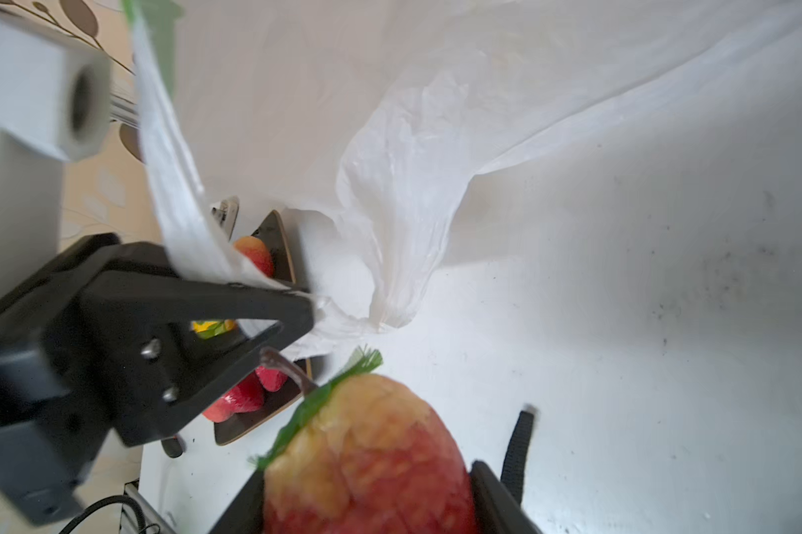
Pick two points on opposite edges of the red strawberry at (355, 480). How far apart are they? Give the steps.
True size: about 4.6 cm
Opposite edges: (264, 491), (465, 468)
Apparent size = sqrt((465 - 264)^2 + (491 - 468)^2) = 202 px
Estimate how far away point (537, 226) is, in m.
0.206
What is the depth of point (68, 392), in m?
0.104
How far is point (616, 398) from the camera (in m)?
0.171
